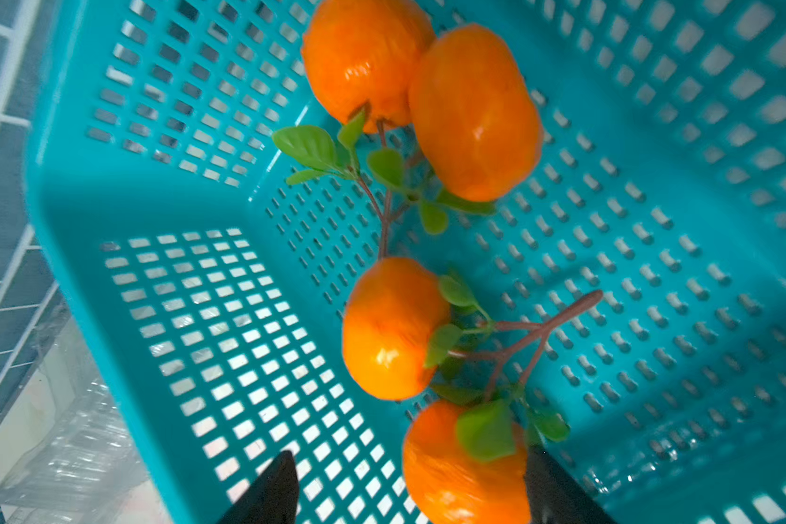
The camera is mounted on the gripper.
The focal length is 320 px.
Prompt: How far are you from the fruit seen at (475,119)? Measure from the fingertips. No need to be exact. Spell it out.
Response: one hundred nine millimetres

